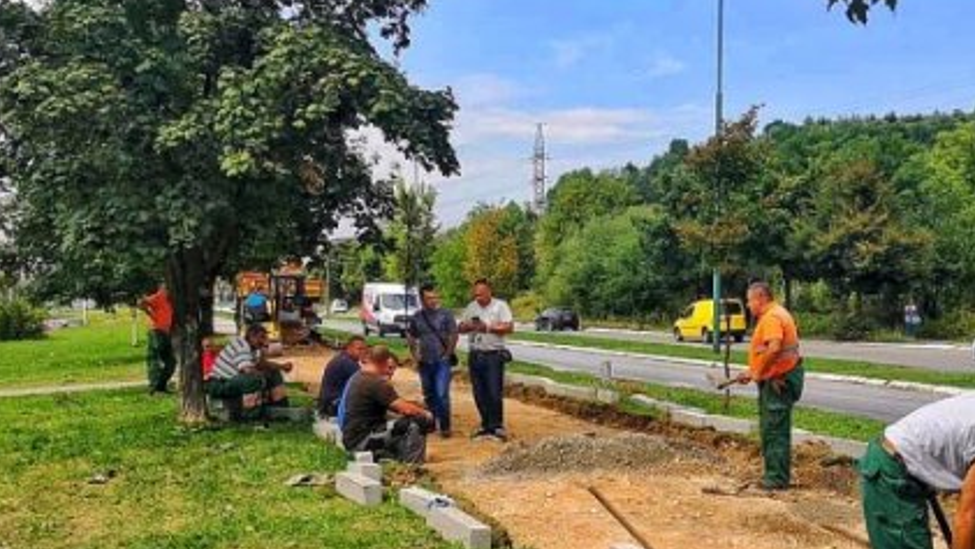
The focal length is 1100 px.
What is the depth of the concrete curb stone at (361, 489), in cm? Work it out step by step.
Opposite edges: (333, 481), (383, 494)
Real span ≈ 40.9 cm
Span in the image = √((383 - 333)² + (494 - 481)²) = 52 px
Distance = focal length · real span / span in the image = 1100 · 40.9 / 52 = 865.2 cm
